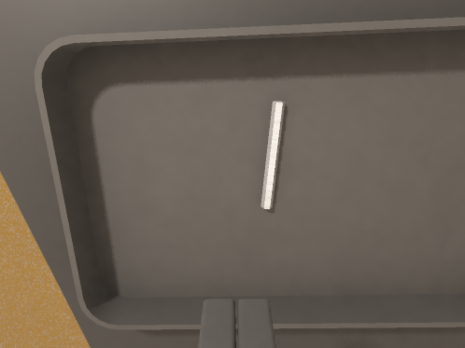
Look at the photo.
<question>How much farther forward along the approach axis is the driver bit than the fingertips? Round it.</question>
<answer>Approx. 0.12 meters</answer>
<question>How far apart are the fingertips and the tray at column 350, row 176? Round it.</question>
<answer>Approx. 0.14 meters</answer>
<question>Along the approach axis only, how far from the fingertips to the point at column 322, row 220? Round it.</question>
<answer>Approx. 0.12 meters</answer>
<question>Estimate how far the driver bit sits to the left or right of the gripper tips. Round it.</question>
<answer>Right: 0.02 meters</answer>
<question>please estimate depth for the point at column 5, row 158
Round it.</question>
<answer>Approx. 0.23 meters</answer>
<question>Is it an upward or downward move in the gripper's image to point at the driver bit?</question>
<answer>Up</answer>
